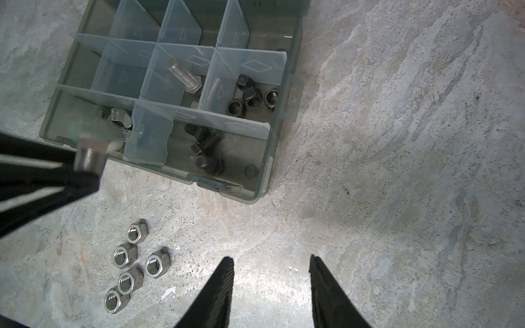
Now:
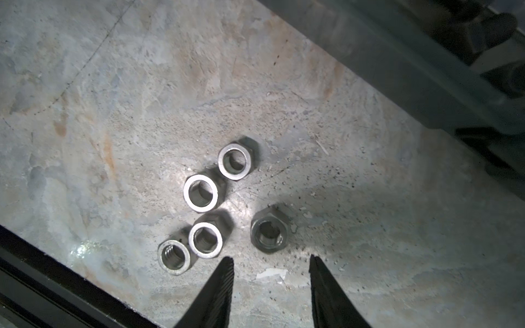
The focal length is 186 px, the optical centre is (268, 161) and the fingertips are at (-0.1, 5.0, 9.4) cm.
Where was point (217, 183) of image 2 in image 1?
[128, 248]
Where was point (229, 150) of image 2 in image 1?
[130, 229]
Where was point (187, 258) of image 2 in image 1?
[118, 298]
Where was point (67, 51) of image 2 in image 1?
[62, 211]
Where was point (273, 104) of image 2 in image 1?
[150, 198]
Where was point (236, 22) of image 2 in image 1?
[129, 170]
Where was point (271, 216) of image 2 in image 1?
[154, 256]
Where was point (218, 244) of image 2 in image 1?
[132, 283]
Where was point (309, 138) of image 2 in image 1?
[168, 207]
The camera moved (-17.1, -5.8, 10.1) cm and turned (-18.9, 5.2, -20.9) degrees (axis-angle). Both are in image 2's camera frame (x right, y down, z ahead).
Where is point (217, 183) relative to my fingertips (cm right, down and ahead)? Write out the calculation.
Same point in image 1: (128, 248)
Lens distortion: small
Without the rotation = (128, 248) rotated by (18.9, -5.2, 20.9) degrees = (96, 128)
Shift in x = 96 − 217 = -121 px
Pixels from centre = 96 − 268 = -172 px
Depth = (focal length × move right − pixels from centre × move ahead) / shift = (186 × (-17.1) − (-172) × 10.1) / (-121) = (-3180.6 − (-1737.2)) / (-121) = -1443.4 / (-121) = 11.9 cm
Right of the camera = (x − centre x) × depth / focal length = (217 − 268) × 11.9 / 186 = -3.3 cm
Down from the camera = (y − centre y) × depth / focal length = (183 − 161) × 11.9 / 186 = 1.4 cm
From the fingertips = (right, down, depth) − fingertips = (-3.3, 1.4, 11.9) − (-0.1, 5.0, 9.4) = (-3.2, -3.6, 2.5) cm
Between the fingers? no
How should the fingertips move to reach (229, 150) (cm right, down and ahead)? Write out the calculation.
Same point in image 1: (130, 229)
Lens distortion: small
Without the rotation = (130, 229) rotated by (18.9, -5.2, 20.9) degrees = (100, 110)
Shift in x = 100 − 229 = -129 px
Pixels from centre = 100 − 268 = -168 px
Depth = (focal length × move right − pixels from centre × move ahead) / shift = (186 × (-17.1) − (-168) × 10.1) / (-129) = (-3180.6 − (-1696.8)) / (-129) = -1483.8 / (-129) = 11.5 cm
Right of the camera = (x − centre x) × depth / focal length = (229 − 268) × 11.5 / 186 = -2.4 cm
Down from the camera = (y − centre y) × depth / focal length = (150 − 161) × 11.5 / 186 = -0.7 cm
From the fingertips = (right, down, depth) − fingertips = (-2.4, -0.7, 11.5) − (-0.1, 5.0, 9.4) = (-2.3, -5.7, 2.1) cm
Between the fingers? no
